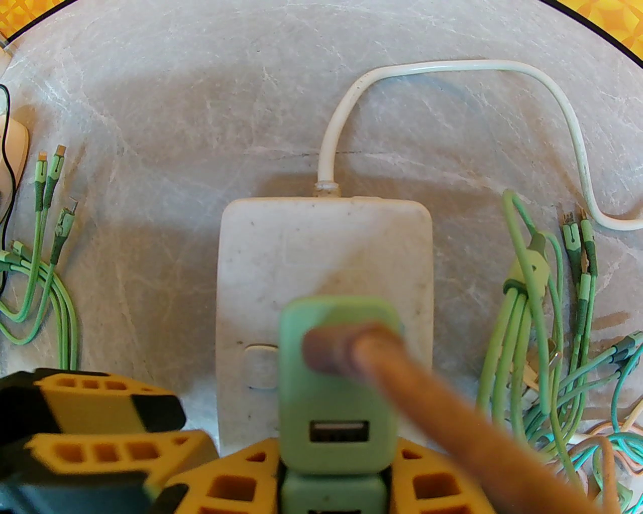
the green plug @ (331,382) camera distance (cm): 7
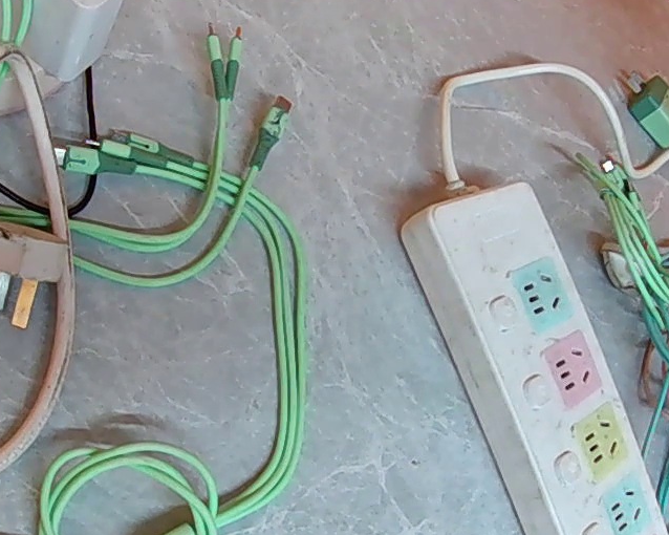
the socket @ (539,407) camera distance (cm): 32
